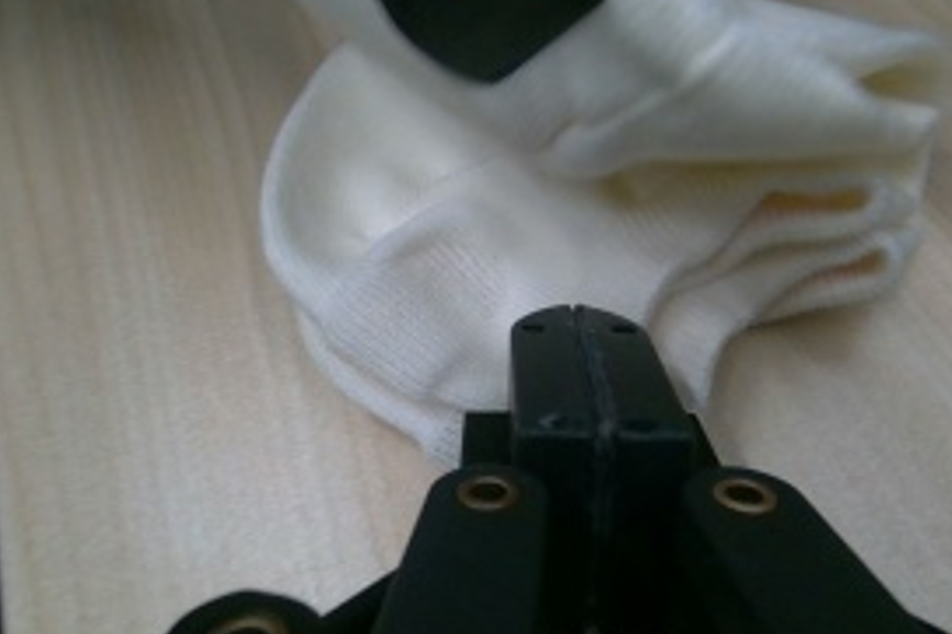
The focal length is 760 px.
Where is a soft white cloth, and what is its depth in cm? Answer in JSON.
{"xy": [694, 232], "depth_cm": 10.1}
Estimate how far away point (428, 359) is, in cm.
10.8
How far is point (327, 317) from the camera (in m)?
0.112
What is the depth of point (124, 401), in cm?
13.1
